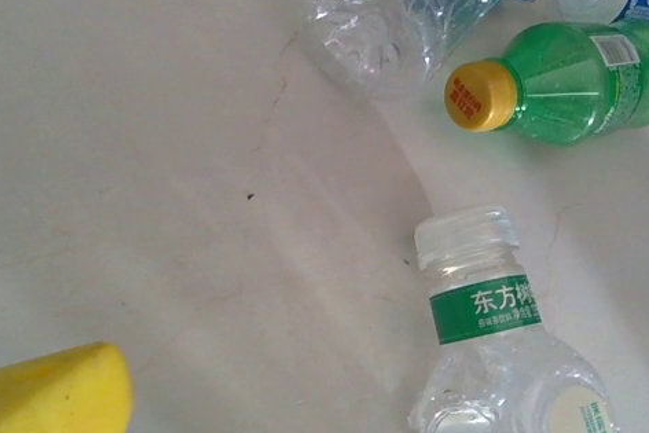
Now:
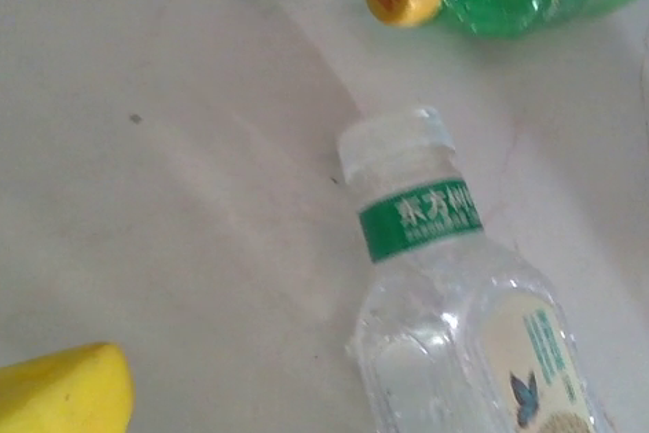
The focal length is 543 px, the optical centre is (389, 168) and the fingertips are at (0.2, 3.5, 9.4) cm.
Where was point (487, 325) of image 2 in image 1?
[550, 412]
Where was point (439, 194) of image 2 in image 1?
[509, 288]
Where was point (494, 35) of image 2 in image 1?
[549, 141]
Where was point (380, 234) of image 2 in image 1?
[451, 318]
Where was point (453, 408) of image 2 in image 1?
out of view
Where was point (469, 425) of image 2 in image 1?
out of view
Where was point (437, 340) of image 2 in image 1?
[503, 421]
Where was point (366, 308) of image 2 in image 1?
[431, 384]
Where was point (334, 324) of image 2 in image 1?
[399, 394]
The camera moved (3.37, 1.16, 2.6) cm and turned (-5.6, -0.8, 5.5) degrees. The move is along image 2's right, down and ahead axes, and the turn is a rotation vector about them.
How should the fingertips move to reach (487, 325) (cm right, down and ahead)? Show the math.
Match in image 1: (550, 412)
Lens distortion: small
Without the rotation = (550, 412) rotated by (5.6, 0.8, -5.5) degrees = (572, 336)
Parallax in x = 572 - 487 = 85 px
Pixels from centre = 572 - 389 = 183 px
Depth = (focal length · move right - pixels from centre · move ahead) / parallax = (543 · 3.37 - 183 · 2.6) / 85 = (1829.91 - 475.8) / 85 = 1354.11 / 85 = 15.9 cm
Right of the camera = (x - centre x) · depth / focal length = (487 - 389) · 15.9 / 543 = 2.9 cm
Down from the camera = (y - centre y) · depth / focal length = (325 - 168) · 15.9 / 543 = 4.6 cm
Offset = (right, down, depth) - fingertips = (2.9, 4.6, 15.9) - (0.2, 3.5, 9.4) = (2.7, 1.1, 6.5) cm
Is that point where the fingertips would close? no
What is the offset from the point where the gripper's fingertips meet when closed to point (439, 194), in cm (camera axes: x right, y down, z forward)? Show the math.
Match in image 1: (509, 288)
Lens distortion: small
Without the rotation = (509, 288) rotated by (5.6, 0.8, -5.5) degrees = (523, 222)
Parallax in x = 523 - 439 = 84 px
Pixels from centre = 523 - 389 = 134 px
Depth = (focal length · move right - pixels from centre · move ahead) / parallax = (543 · 3.37 - 134 · 2.6) / 84 = (1829.91 - 348.4) / 84 = 1481.51 / 84 = 17.6 cm
Right of the camera = (x - centre x) · depth / focal length = (439 - 389) · 17.6 / 543 = 1.6 cm
Down from the camera = (y - centre y) · depth / focal length = (194 - 168) · 17.6 / 543 = 0.8 cm
Offset = (right, down, depth) - fingertips = (1.6, 0.8, 17.6) - (0.2, 3.5, 9.4) = (1.4, -2.7, 8.2) cm
Is that point where the fingertips would close? no
